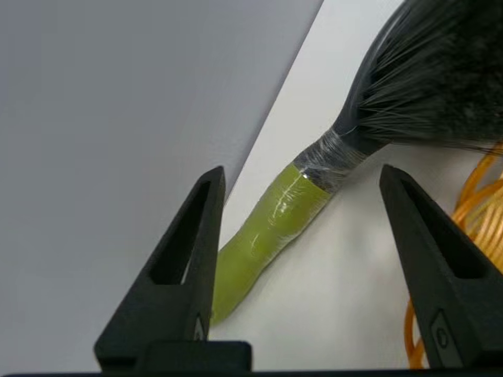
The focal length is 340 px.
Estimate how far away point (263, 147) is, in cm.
23.4
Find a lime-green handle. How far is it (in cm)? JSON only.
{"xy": [293, 199], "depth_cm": 18.0}
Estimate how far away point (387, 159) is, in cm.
18.4
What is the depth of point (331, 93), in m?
0.216
